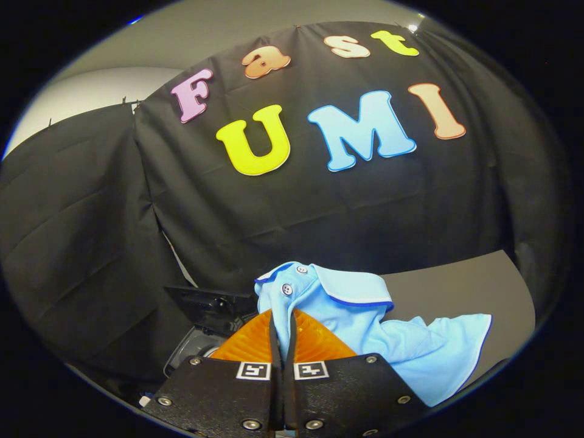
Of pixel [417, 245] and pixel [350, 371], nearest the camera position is pixel [350, 371].
